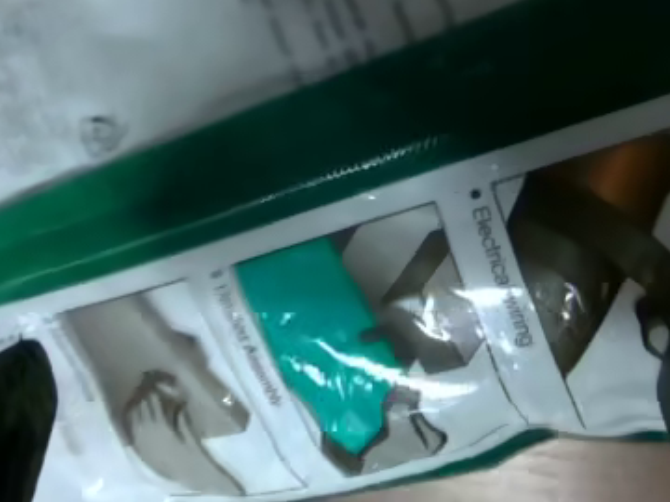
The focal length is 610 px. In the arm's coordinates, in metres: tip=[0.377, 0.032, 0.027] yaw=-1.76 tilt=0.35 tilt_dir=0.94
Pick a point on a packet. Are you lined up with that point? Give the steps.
Packet: at (319, 294)
Going straight down, the gripper lands at: (366, 347)
Gap right in the image ≈ -0.009 m
Gap up in the image ≈ 0.009 m
Image right, in the arm's axes = (cos(yaw), sin(yaw)) = (cos(-1.76), sin(-1.76)) = (-0.188, -0.982)
Image up, in the arm's axes = (-sin(yaw), cos(yaw)) = (0.982, -0.188)
Move = gap right × image right + gap up × image up = -0.009 × (-0.188, -0.982) + 0.009 × (0.982, -0.188) = (0.011, 0.007) m
New position = tip + move = (0.377, 0.032) + (0.011, 0.007) = (0.388, 0.039) m
Length of the move = √(0.011² + 0.007²) = 0.013 m
Lined up (within 0.02 m)? 0.013 < 0.02, so yes
